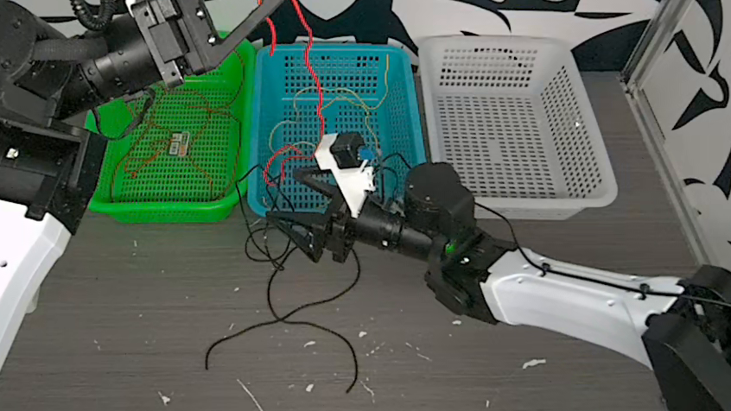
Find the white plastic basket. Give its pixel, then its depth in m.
(514, 125), 1.163 m
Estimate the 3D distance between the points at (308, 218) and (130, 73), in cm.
30.1
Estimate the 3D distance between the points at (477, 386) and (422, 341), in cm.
9.1
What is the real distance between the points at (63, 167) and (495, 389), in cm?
65.9
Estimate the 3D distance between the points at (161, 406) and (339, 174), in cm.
41.3
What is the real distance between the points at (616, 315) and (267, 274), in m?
0.552
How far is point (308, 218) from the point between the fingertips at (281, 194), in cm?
7.9
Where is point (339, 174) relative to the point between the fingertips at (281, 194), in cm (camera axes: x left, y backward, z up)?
-6.5, 8.4, 2.8
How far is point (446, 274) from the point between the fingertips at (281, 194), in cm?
22.0
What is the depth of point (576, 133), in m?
1.069
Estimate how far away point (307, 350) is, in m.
0.908
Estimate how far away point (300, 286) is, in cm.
96.7
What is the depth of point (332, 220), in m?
0.722
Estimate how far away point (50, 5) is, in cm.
115.7
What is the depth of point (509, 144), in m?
1.137
